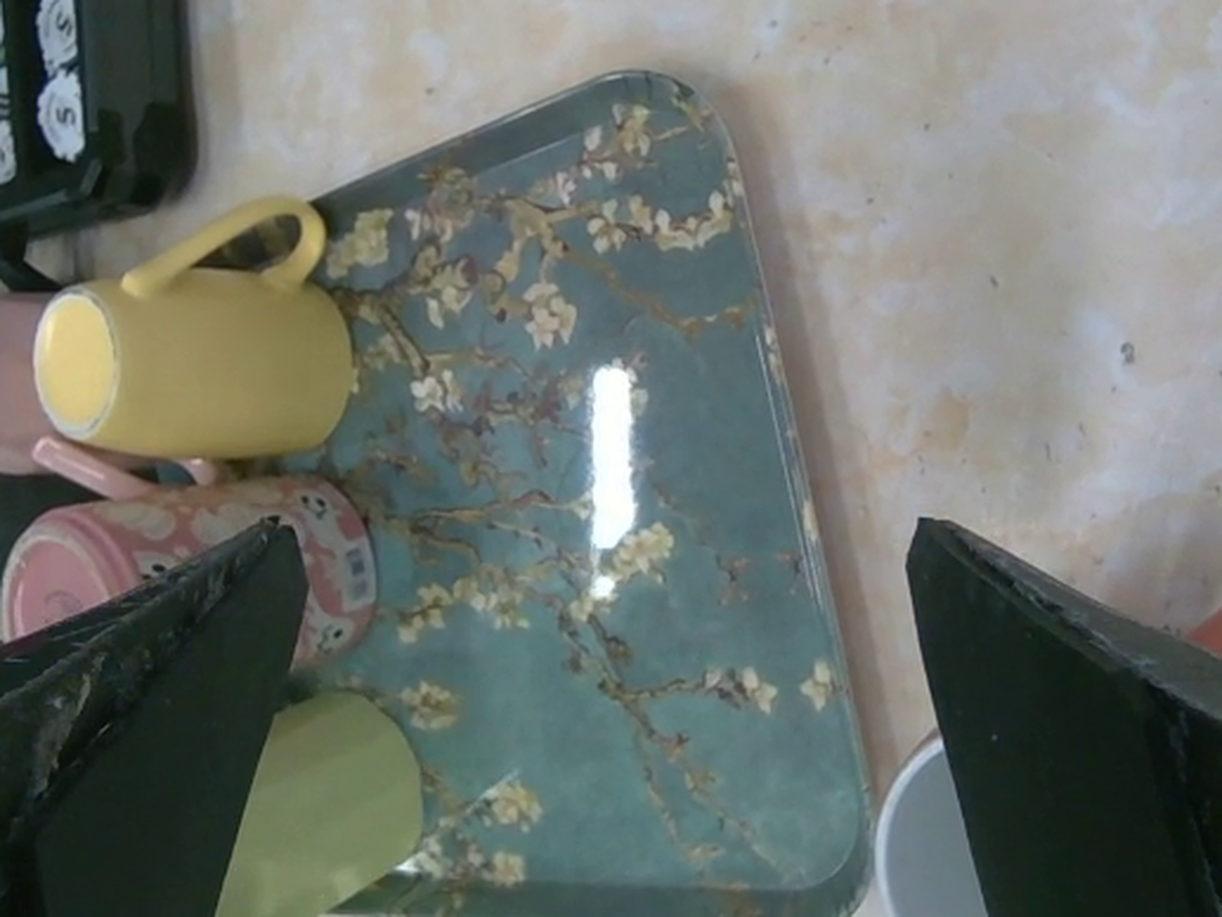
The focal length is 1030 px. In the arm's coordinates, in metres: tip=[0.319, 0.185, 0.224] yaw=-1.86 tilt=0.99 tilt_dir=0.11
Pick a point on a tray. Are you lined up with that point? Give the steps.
Tray: at (599, 662)
Where the gripper would land, going straight down: (942, 469)
Offset right in the image ≈ -0.129 m
Offset up in the image ≈ -0.078 m
Image right, in the arm's axes = (cos(yaw), sin(yaw)) = (cos(-1.86), sin(-1.86)) = (-0.285, -0.958)
Image up, in the arm's axes = (-sin(yaw), cos(yaw)) = (0.958, -0.285)
Move = offset right × image right + offset up × image up = -0.129 × (-0.285, -0.958) + (-0.078) × (0.958, -0.285) = (-0.038, 0.146) m
New position = tip + move = (0.319, 0.185) + (-0.038, 0.146) = (0.281, 0.331) m
Length of the move = √((-0.038)² + 0.146²) = 0.151 m
Lined up (within 0.02 m)? 0.151 ≥ 0.02, so no
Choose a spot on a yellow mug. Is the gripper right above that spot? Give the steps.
Yellow mug: at (190, 358)
Where the gripper would land, going straight down: (942, 469)
Offset right in the image ≈ -0.258 m
Offset up in the image ≈ 0.037 m
Image right, in the arm's axes = (cos(yaw), sin(yaw)) = (cos(-1.86), sin(-1.86)) = (-0.285, -0.958)
Image up, in the arm's axes = (-sin(yaw), cos(yaw)) = (0.958, -0.285)
Move = offset right × image right + offset up × image up = -0.258 × (-0.285, -0.958) + 0.037 × (0.958, -0.285) = (0.109, 0.237) m
New position = tip + move = (0.319, 0.185) + (0.109, 0.237) = (0.428, 0.422) m
Length of the move = √(0.109² + 0.237²) = 0.261 m
Lined up (within 0.02 m)? 0.261 ≥ 0.02, so no
